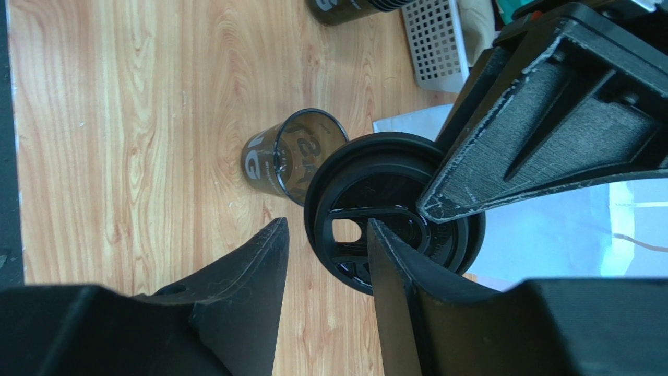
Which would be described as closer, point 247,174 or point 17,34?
point 17,34

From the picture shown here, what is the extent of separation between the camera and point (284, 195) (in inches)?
11.28

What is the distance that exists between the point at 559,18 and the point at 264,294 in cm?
12.6

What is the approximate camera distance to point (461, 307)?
0.144ft

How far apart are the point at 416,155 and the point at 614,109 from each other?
0.237 ft

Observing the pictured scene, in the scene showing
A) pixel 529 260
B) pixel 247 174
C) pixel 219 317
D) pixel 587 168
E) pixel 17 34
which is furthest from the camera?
pixel 529 260

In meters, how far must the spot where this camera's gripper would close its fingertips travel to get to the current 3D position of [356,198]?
0.02

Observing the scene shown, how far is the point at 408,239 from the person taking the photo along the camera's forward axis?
0.16 m

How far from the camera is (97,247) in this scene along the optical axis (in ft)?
0.89

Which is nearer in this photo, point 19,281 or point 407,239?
point 407,239

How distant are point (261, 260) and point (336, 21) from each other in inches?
15.00

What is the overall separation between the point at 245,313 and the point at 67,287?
4.4 centimetres

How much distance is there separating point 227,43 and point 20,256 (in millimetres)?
251

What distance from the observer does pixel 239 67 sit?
1.148ft

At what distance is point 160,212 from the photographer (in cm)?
30.3

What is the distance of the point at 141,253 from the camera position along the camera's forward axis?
0.29 metres

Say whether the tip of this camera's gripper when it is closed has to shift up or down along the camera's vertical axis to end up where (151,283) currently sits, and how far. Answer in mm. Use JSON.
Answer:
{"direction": "down", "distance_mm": 69}

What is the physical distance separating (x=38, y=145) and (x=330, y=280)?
0.33 meters

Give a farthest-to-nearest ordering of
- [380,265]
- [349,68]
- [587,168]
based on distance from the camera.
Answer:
[349,68] > [587,168] > [380,265]

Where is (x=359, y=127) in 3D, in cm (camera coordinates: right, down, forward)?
(4.2, -8.2, 46.9)

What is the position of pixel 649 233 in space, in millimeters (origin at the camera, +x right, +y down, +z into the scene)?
(449, 65, 468)

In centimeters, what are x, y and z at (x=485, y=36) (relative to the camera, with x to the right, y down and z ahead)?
(20.2, -19.5, 43.5)

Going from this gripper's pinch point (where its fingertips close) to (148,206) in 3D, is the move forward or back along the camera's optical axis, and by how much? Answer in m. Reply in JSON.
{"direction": "forward", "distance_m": 0.147}

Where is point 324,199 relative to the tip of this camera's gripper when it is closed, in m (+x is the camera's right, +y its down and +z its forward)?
(-0.002, -0.011, 0.005)

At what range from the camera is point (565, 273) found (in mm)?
341

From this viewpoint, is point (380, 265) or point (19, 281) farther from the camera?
point (19, 281)

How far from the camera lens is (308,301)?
41.6cm
